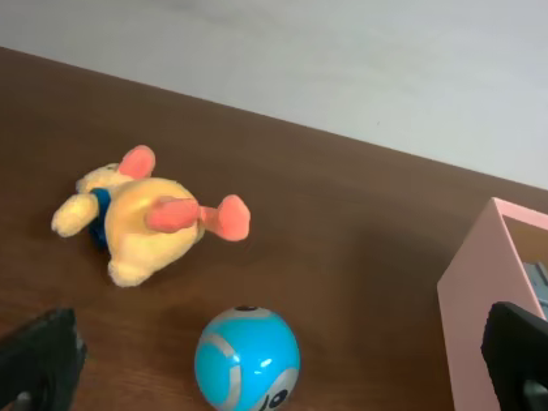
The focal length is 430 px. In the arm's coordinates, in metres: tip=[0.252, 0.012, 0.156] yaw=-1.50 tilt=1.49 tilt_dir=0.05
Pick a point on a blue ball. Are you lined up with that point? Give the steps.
Blue ball: pixel (247, 350)
Going straight down, the gripper lands: below the image
Gap right in the image ≈ 0.008 m
Gap up in the image ≈ 0.076 m
Image right, in the arm's axes = (cos(yaw), sin(yaw)) = (cos(-1.50), sin(-1.50)) = (0.071, -0.997)
Image up, in the arm's axes = (-sin(yaw), cos(yaw)) = (0.997, 0.071)
Move = gap right * image right + gap up * image up = 0.008 * (0.071, -0.997) + 0.076 * (0.997, 0.071) = (0.076, -0.003) m
Goal = tip + move = (0.252, 0.012) + (0.076, -0.003) = (0.328, 0.009) m
Length of the move = sqrt(0.076^2 + (-0.003)^2) = 0.076 m
Lined up (within 0.02 m)? 0.076 >= 0.02, so no
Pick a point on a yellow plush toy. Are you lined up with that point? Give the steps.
Yellow plush toy: pixel (142, 214)
Going straight down, the gripper lands: below the image
Gap right in the image ≈ -0.070 m
Gap up in the image ≈ 0.160 m
Image right, in the arm's axes = (cos(yaw), sin(yaw)) = (cos(-1.50), sin(-1.50)) = (0.071, -0.997)
Image up, in the arm's axes = (-sin(yaw), cos(yaw)) = (0.997, 0.071)
Move = gap right * image right + gap up * image up = -0.070 * (0.071, -0.997) + 0.160 * (0.997, 0.071) = (0.155, 0.081) m
Goal = tip + move = (0.252, 0.012) + (0.155, 0.081) = (0.407, 0.093) m
Length of the move = sqrt(0.155^2 + 0.081^2) = 0.175 m
Lined up (within 0.02 m)? 0.175 >= 0.02, so no
